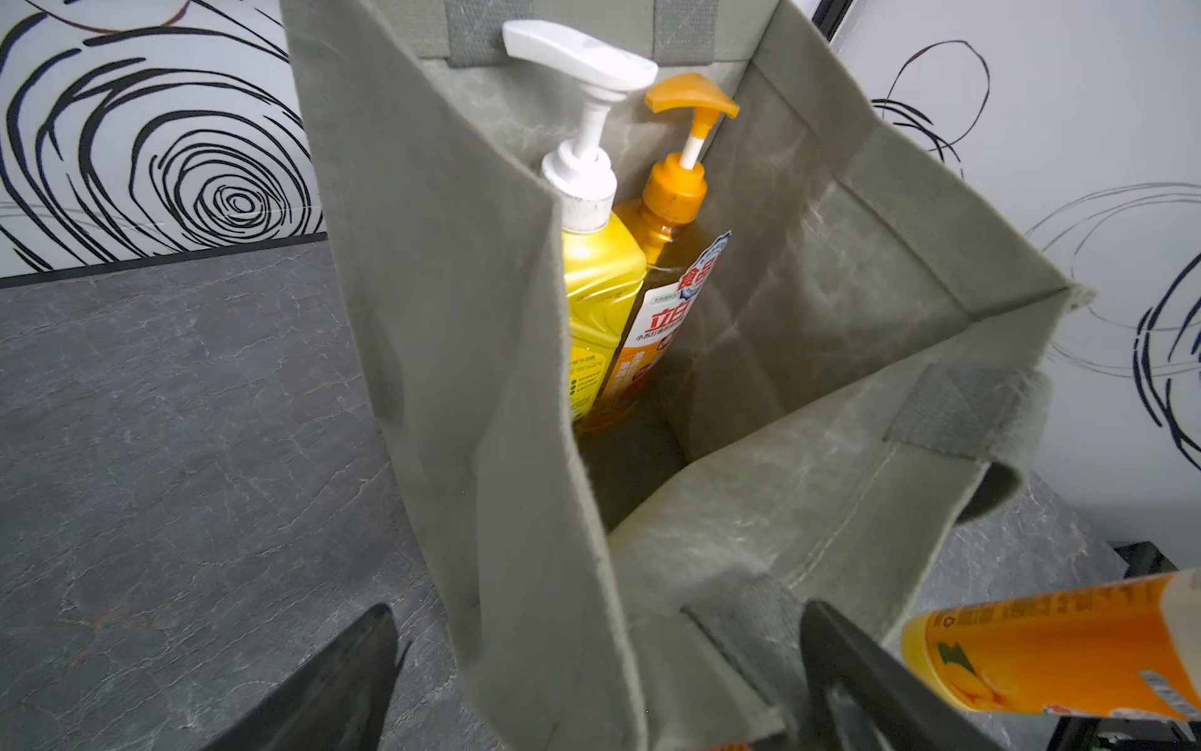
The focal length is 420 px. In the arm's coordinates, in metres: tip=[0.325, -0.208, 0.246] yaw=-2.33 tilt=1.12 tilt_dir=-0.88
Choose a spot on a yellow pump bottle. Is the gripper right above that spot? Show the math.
Yellow pump bottle: at (602, 254)
Going straight down, the gripper lands at: (506, 678)
Offset right in the picture ≈ 0.008 m
Offset up in the picture ≈ 0.147 m
Picture right, in the arm's axes = (cos(yaw), sin(yaw)) = (cos(-2.33), sin(-2.33)) = (-0.688, -0.725)
Picture up, in the arm's axes = (-sin(yaw), cos(yaw)) = (0.725, -0.688)
Move = offset right × picture right + offset up × picture up = 0.008 × (-0.688, -0.725) + 0.147 × (0.725, -0.688) = (0.101, -0.107) m
New position = tip + move = (0.325, -0.208) + (0.101, -0.107) = (0.426, -0.315) m
Distance to move = √(0.101² + (-0.107)²) = 0.147 m
Lined up (within 0.02 m)? 0.147 ≥ 0.02, so no
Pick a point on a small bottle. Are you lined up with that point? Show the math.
Small bottle: at (1065, 655)
Going straight down, the gripper lands at: (506, 678)
Offset right in the picture ≈ 0.275 m
Offset up in the picture ≈ 0.005 m
Picture right, in the arm's axes = (cos(yaw), sin(yaw)) = (cos(-2.33), sin(-2.33)) = (-0.688, -0.725)
Picture up, in the arm's axes = (-sin(yaw), cos(yaw)) = (0.725, -0.688)
Move = offset right × picture right + offset up × picture up = 0.275 × (-0.688, -0.725) + 0.005 × (0.725, -0.688) = (-0.186, -0.203) m
New position = tip + move = (0.325, -0.208) + (-0.186, -0.203) = (0.139, -0.411) m
Distance to move = √((-0.186)² + (-0.203)²) = 0.275 m
Lined up (within 0.02 m)? 0.275 ≥ 0.02, so no
